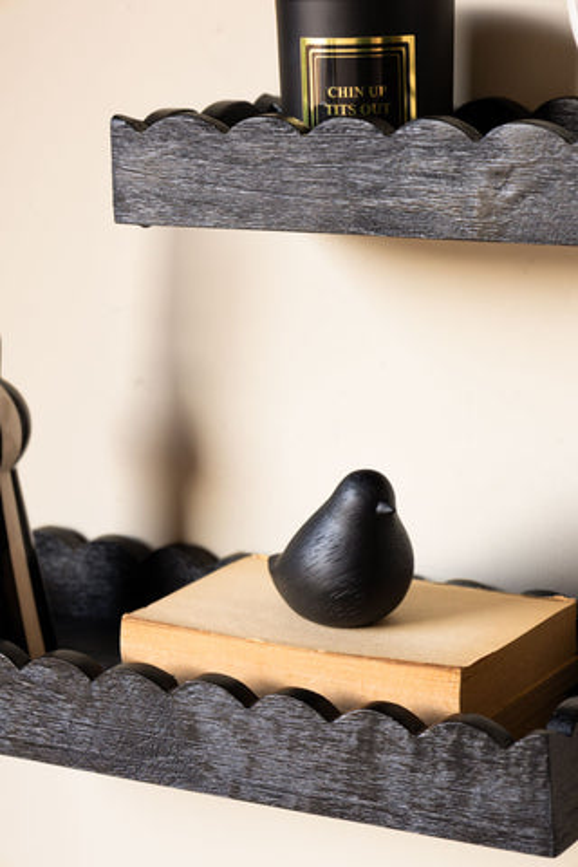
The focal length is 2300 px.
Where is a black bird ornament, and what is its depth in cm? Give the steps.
Position in the image: (347, 557)
Opposite edges: (313, 620), (387, 481)
Apparent span = √((387 − 313)² + (620 − 481)²) = 157 px
Real span ≈ 8.3 cm
Depth = focal length × real span ÷ apparent span = 2300 × 8.3 ÷ 157 = 121.6 cm
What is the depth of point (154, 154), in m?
1.198
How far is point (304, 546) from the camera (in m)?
1.227
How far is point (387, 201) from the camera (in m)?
1.146
